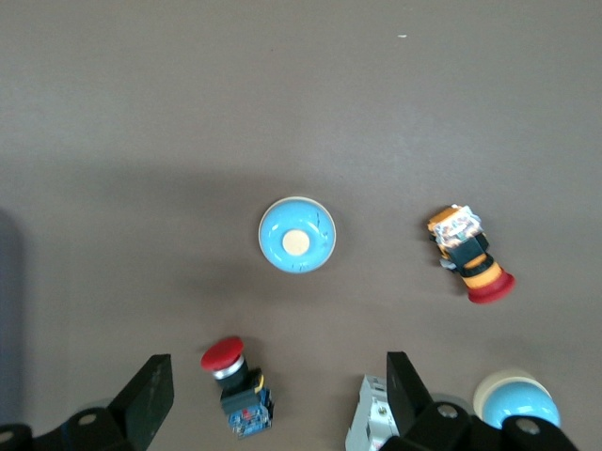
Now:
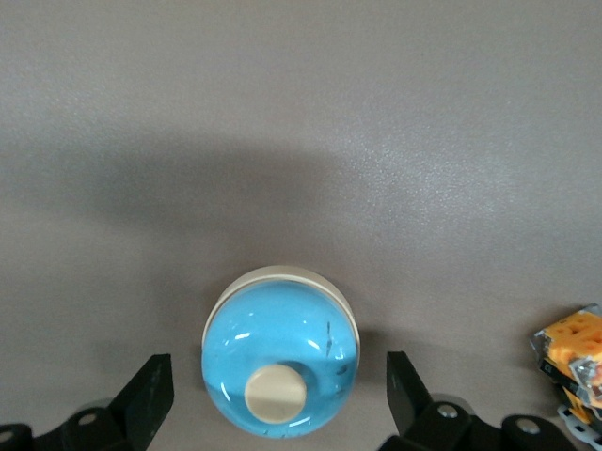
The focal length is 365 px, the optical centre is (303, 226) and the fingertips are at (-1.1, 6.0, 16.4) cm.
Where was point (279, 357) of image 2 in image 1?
[296, 227]
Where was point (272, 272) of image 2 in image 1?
[288, 197]
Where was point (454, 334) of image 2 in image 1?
[384, 225]
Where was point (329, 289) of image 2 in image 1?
[317, 202]
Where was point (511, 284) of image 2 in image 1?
[410, 196]
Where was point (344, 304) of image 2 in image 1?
[325, 209]
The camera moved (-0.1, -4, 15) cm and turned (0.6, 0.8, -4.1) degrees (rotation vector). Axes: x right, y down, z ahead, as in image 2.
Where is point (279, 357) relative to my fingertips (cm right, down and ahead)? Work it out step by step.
In image 1: (296, 227)
Lens distortion: small
Without the rotation = (296, 227) rotated by (-0.6, -0.8, 4.1) degrees = (291, 230)
Shift in y = 230 - 357 = -127 px
Pixels from centre = 230 - 226 = 4 px
Depth = (focal length * move down - pixels from centre * move ahead) / shift = (365 * (-4) - 4 * 15) / (-127) = (-1460 - 60) / (-127) = -1520 / (-127) = 12.0 cm
Right of the camera = (x - centre x) * depth / focal length = (279 - 303) * 12.0 / 365 = -0.8 cm
Down from the camera = (y - centre y) * depth / focal length = (357 - 226) * 12.0 / 365 = 4.3 cm
Offset = (right, down, depth) - fingertips = (-0.8, 4.3, 12.0) - (-1.1, 6.0, 16.4) = (0.3, -1.7, -4.4) cm
Between the fingers? no
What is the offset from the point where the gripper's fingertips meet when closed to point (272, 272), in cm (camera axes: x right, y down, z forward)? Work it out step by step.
In image 1: (288, 197)
Lens distortion: small
Without the rotation = (288, 197) rotated by (-0.6, -0.8, 4.1) degrees = (285, 200)
Shift in y = 200 - 272 = -72 px
Pixels from centre = 200 - 226 = -26 px
Depth = (focal length * move down - pixels from centre * move ahead) / shift = (365 * (-4) - (-26) * 15) / (-72) = (-1460 - (-390)) / (-72) = -1070 / (-72) = 14.9 cm
Right of the camera = (x - centre x) * depth / focal length = (272 - 303) * 14.9 / 365 = -1.3 cm
Down from the camera = (y - centre y) * depth / focal length = (272 - 226) * 14.9 / 365 = 1.9 cm
Offset = (right, down, depth) - fingertips = (-1.3, 1.9, 14.9) - (-1.1, 6.0, 16.4) = (-0.2, -4.1, -1.5) cm
Between the fingers? no
